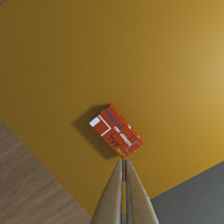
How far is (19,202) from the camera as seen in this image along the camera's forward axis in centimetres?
137.9

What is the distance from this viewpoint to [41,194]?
134.7cm

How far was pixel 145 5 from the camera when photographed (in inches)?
12.66

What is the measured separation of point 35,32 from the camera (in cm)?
34.5

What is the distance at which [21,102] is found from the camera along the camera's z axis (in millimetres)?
375

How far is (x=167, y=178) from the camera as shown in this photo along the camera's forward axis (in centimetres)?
38.8

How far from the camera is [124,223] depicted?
1.36 m

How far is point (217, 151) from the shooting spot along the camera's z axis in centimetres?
36.6
